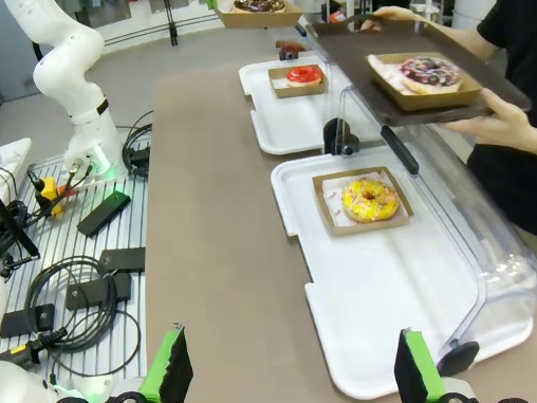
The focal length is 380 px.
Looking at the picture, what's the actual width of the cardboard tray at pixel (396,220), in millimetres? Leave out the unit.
148
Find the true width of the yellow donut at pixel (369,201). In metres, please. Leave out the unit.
0.093
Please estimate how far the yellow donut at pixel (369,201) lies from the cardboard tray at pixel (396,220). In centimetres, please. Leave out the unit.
5.6
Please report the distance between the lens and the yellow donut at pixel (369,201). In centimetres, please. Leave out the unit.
62.3
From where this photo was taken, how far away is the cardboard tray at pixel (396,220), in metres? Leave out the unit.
0.602
